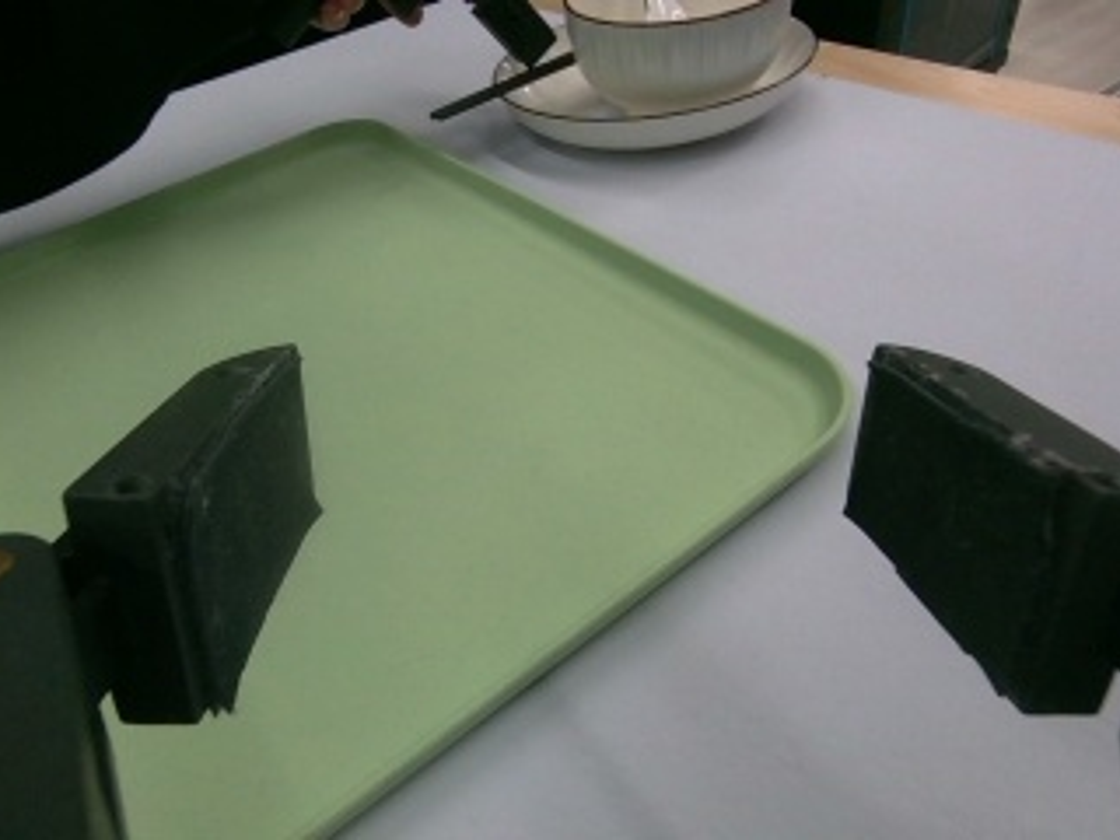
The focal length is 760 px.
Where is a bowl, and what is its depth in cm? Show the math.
Position in the image: (673, 54)
Opposite edges: (575, 54), (775, 54)
Span in the image = 775 - 575 = 200 px
True span ~ 10.0 cm
Depth = focal length * true span / span in the image = 760 * 10.0 / 200 = 38.0 cm
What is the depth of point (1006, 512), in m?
0.078
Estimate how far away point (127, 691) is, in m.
0.076
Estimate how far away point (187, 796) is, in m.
0.187
